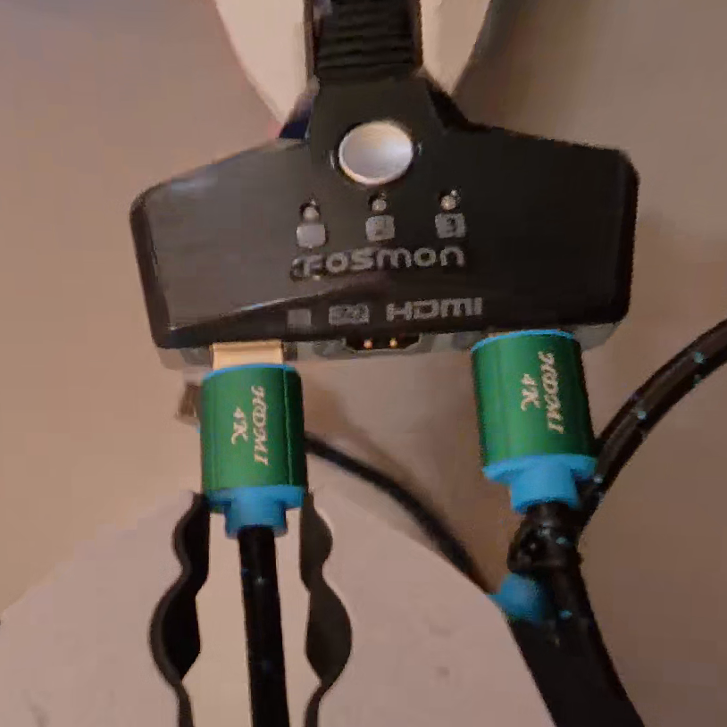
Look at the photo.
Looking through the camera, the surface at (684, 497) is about 28 centimetres away.
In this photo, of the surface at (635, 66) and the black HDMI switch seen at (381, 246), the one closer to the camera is the black HDMI switch seen at (381, 246).
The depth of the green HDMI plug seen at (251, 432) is 13 centimetres.
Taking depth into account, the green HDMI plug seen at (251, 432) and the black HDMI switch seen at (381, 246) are 5 centimetres apart.
